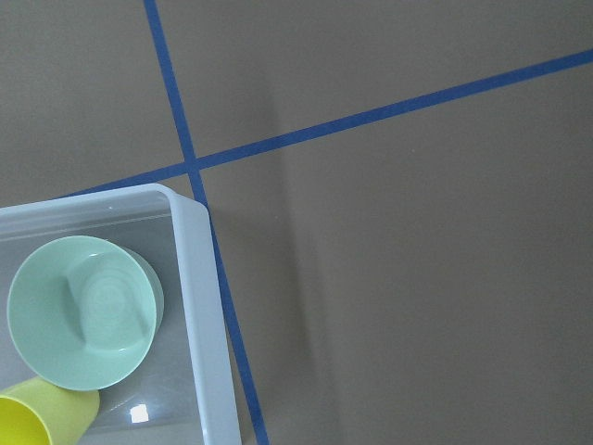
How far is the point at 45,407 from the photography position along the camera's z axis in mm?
301

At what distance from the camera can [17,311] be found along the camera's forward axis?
1.104 ft

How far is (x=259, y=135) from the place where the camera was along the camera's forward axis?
361mm

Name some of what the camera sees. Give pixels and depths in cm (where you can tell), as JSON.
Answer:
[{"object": "mint-green bowl", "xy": [82, 311], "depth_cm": 37.5}, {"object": "yellow cup", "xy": [37, 418]}]

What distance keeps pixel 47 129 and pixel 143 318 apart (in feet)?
0.603

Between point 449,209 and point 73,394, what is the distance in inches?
13.16

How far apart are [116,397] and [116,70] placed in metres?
0.282

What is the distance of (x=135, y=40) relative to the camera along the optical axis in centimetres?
36.5

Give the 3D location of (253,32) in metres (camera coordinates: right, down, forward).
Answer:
(-0.036, -0.160, 0.358)

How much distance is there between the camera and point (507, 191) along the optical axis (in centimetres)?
34.9

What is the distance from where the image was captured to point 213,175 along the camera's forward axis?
1.197 ft

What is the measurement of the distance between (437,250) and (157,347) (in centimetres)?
25.1

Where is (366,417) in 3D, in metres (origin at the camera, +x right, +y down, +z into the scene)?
(0.058, 0.162, 0.362)

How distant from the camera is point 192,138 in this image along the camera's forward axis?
1.198 ft

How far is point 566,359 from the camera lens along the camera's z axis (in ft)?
1.145
